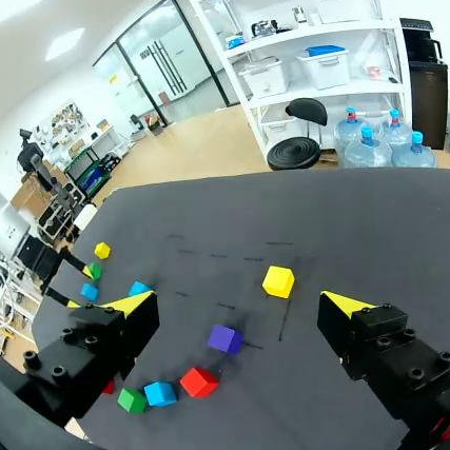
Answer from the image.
Suppose the blue cube at column 160, row 393 is dragged straight away from the yellow cube at column 279, row 279. Which way does it move in the camera's view, left or right? -> Left
Would a rightward swipe starting at the blue cube at column 160, row 393, as seen by the camera, head toward the yellow cube at column 279, row 279? -> Yes
If you read the image row by row starting at the top edge, which of the yellow cube at column 279, row 279 or the blue cube at column 160, row 393 comes up first? -> The yellow cube
